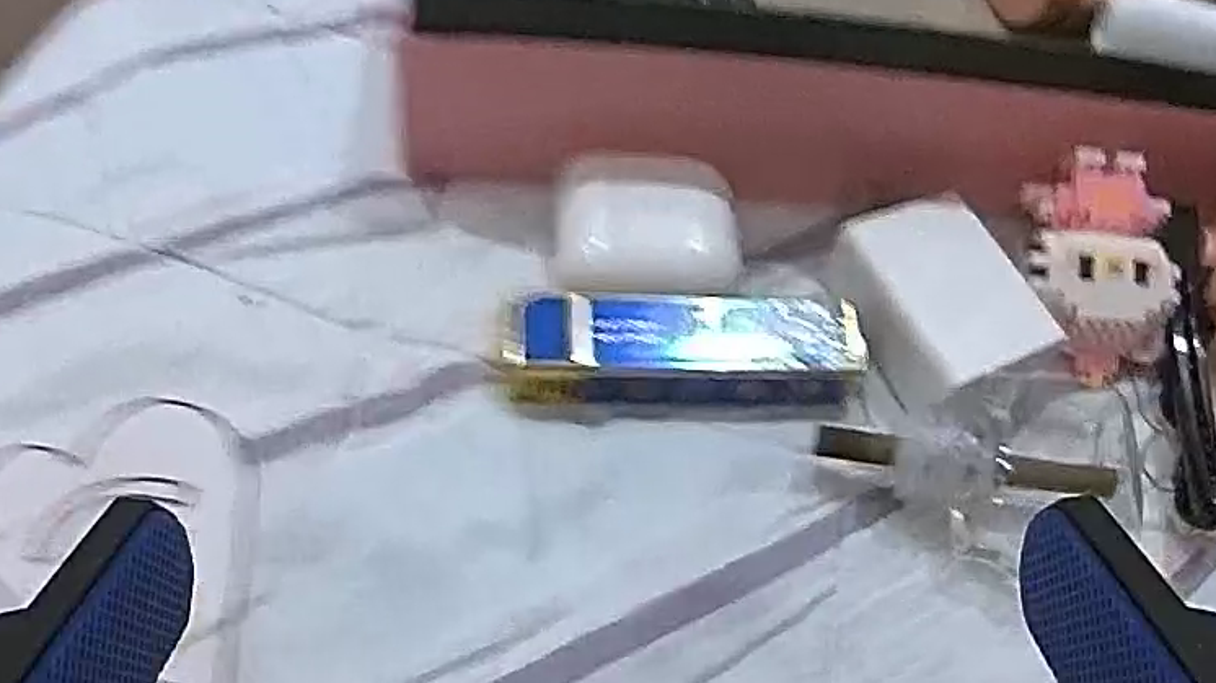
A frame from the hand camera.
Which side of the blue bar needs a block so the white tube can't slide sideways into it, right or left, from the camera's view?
right

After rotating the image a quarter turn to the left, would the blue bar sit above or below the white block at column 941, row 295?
below

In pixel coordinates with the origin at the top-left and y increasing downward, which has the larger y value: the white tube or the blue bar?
the blue bar

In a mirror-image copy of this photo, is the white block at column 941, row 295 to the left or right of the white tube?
right

